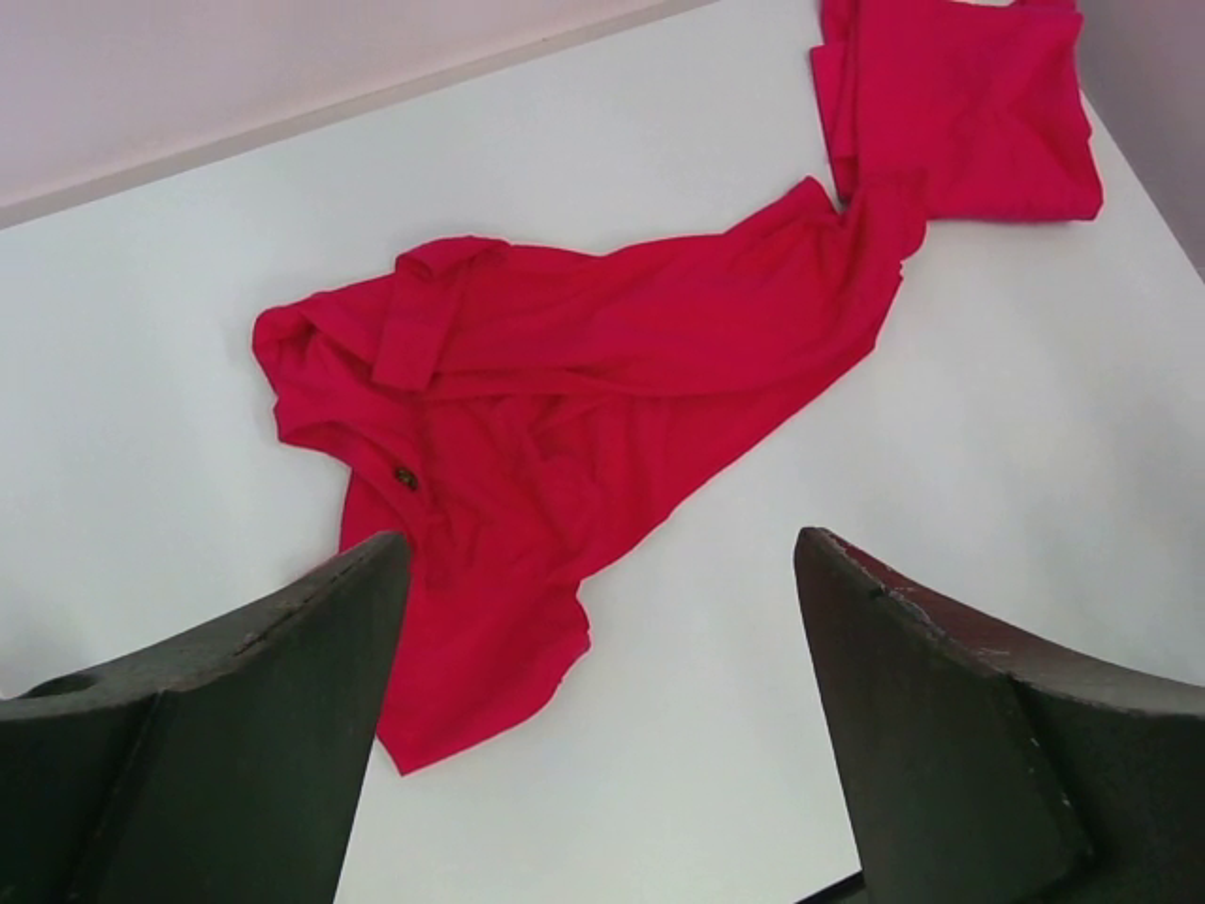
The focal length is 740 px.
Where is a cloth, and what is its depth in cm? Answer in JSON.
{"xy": [524, 403], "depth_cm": 56.6}
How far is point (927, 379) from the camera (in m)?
0.60
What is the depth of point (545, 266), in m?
0.60
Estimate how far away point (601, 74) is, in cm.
65.3
